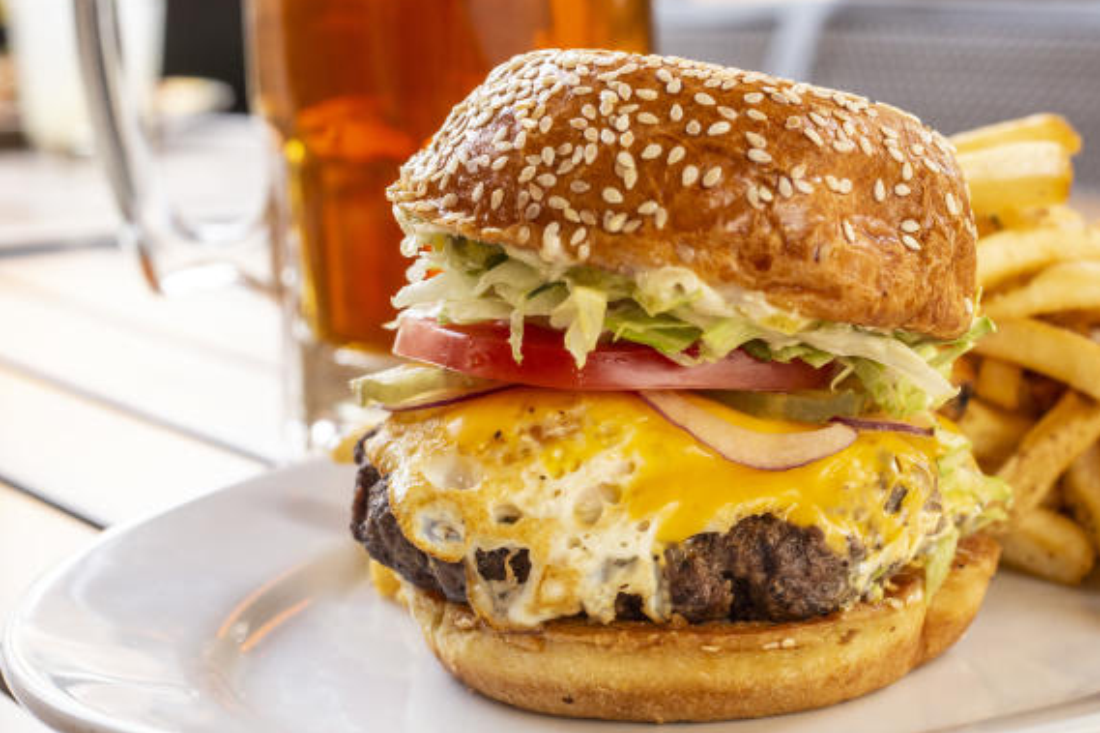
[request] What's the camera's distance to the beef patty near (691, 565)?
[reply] 446mm
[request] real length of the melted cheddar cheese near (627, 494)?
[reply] 104mm
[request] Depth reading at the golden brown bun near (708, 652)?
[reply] 446mm
